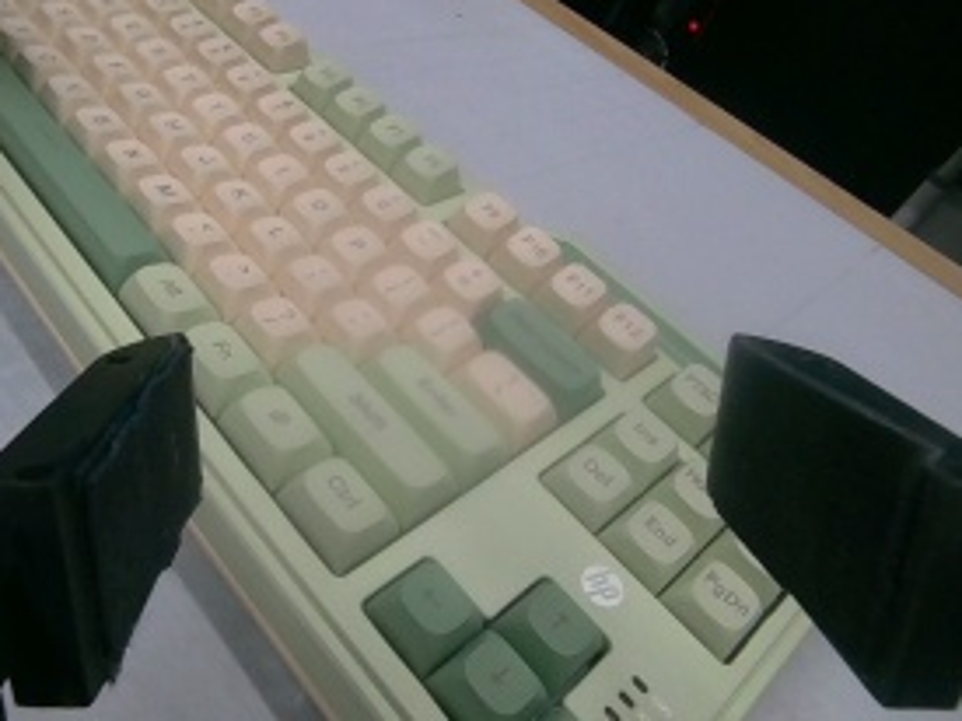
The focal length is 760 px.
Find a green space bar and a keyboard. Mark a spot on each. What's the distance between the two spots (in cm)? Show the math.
Green space bar: at (99, 222), depth ≈ 20.1 cm
Keyboard: at (522, 614), depth ≈ 15.6 cm
Difference in the image plane ≈ 13.7 cm
Depth difference = 20.1 − 15.6 = 4.5 cm
Straight-line distance = √(difference in the image plane² + depth difference²) = √(13.7² + 4.5²) = 14.4 cm
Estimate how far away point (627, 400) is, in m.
0.210
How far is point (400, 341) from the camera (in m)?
0.203
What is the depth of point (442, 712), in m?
0.145
